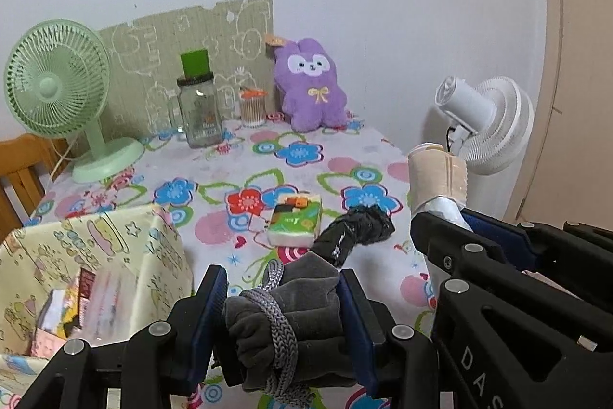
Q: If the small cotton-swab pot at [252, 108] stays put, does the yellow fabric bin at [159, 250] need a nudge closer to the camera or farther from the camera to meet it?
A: Farther.
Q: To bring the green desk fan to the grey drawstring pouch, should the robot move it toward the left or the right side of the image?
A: Right.
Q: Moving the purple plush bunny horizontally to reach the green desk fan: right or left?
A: Left.
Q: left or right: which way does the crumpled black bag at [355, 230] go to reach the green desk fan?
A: Left.
